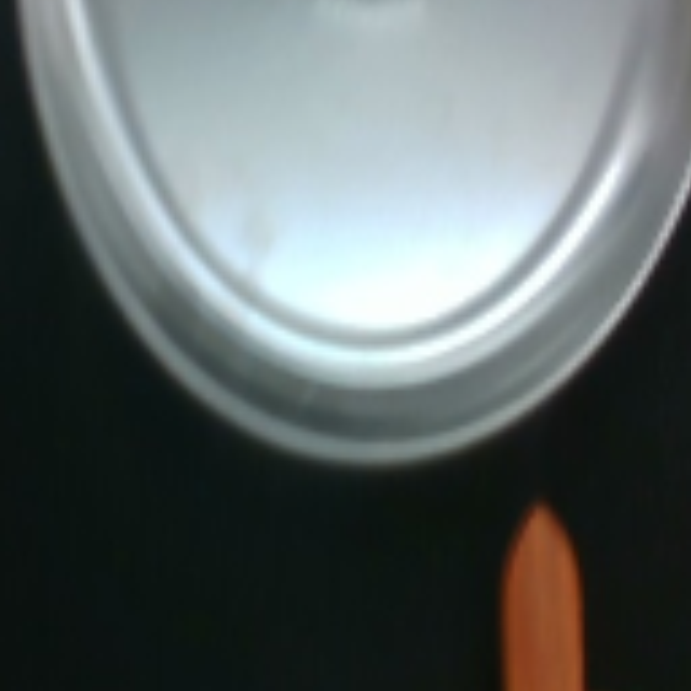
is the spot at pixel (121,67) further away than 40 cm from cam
Nope.

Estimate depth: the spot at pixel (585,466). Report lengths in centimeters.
Looking through the camera, the spot at pixel (585,466) is about 32.1 cm away.

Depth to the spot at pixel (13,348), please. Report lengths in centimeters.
The picture puts the spot at pixel (13,348) at a depth of 31.6 cm.

